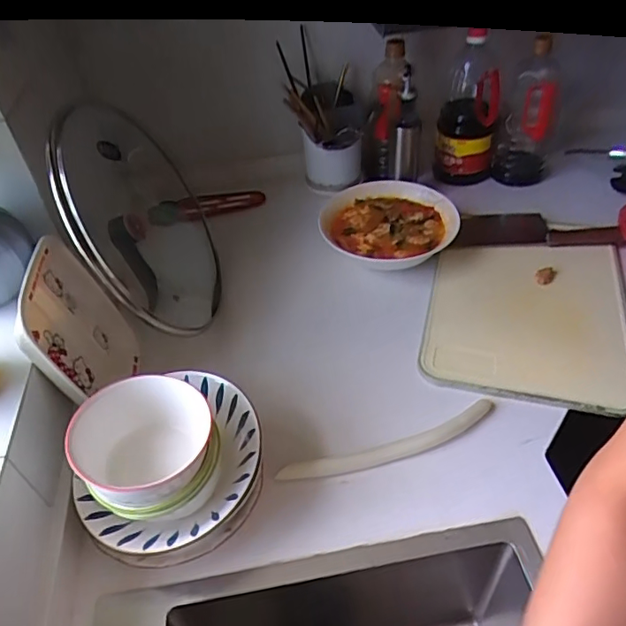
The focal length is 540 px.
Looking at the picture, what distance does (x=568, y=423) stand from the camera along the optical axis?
64.8cm

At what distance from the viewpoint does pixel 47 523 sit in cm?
55.9

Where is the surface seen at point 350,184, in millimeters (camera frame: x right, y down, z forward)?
(70, -241, 1003)

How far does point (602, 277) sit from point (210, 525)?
65.3 cm

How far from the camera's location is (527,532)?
559 mm

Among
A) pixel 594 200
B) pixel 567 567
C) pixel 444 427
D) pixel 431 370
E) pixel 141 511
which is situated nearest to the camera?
pixel 567 567

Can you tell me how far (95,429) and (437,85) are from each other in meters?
0.74

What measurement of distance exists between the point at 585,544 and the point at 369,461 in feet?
0.90

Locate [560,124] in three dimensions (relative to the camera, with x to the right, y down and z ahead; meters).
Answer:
(0.453, -0.346, 0.982)

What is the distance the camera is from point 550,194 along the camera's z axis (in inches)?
38.73

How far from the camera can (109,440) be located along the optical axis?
54.9cm

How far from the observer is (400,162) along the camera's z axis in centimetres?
90.8

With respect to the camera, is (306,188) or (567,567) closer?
(567,567)

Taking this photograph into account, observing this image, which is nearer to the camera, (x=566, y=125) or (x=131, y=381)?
(x=131, y=381)

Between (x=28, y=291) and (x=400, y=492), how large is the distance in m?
0.46

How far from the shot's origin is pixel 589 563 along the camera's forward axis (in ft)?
1.25

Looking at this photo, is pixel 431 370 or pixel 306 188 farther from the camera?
pixel 306 188

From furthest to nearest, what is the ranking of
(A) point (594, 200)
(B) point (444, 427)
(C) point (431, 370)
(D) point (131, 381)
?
(A) point (594, 200)
(C) point (431, 370)
(B) point (444, 427)
(D) point (131, 381)

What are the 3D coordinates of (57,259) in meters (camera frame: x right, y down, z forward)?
(-0.318, -0.067, 0.667)

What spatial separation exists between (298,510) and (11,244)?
1.487 ft

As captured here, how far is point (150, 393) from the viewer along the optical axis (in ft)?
1.84

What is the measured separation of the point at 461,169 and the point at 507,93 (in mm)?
143

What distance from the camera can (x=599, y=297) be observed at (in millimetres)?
776
